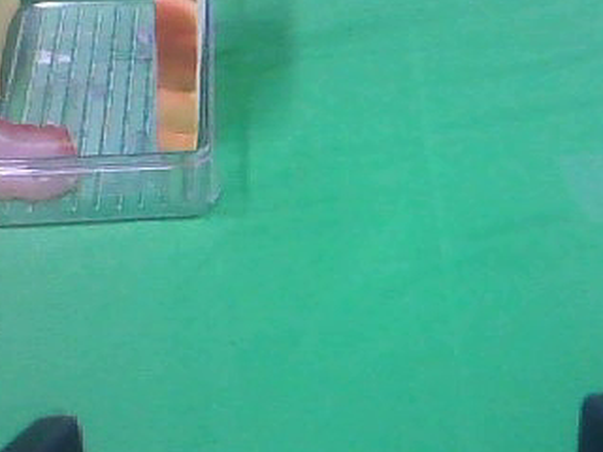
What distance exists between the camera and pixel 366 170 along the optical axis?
48.0 cm

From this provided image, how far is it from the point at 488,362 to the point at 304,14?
0.832ft

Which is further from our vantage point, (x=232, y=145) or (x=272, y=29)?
(x=272, y=29)

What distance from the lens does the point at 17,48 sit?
0.54 meters

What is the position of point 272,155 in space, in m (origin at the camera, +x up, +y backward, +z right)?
(0.037, -0.487, -0.015)

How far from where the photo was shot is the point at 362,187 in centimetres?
47.2

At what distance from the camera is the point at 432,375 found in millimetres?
402

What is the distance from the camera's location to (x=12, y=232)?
45.5 cm

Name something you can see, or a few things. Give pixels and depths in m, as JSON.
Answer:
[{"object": "tray", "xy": [72, 89], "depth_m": 0.520}]

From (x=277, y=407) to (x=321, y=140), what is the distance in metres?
0.16

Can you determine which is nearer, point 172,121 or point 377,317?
point 377,317

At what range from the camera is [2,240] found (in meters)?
0.45

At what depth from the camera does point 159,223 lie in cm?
45.8

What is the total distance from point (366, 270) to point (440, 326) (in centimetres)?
4.5

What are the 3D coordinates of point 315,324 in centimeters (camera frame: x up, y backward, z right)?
(-4.4, -41.9, 0.6)

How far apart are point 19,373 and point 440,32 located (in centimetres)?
30.3

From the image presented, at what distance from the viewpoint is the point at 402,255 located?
17.49 inches

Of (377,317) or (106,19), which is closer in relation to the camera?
(377,317)
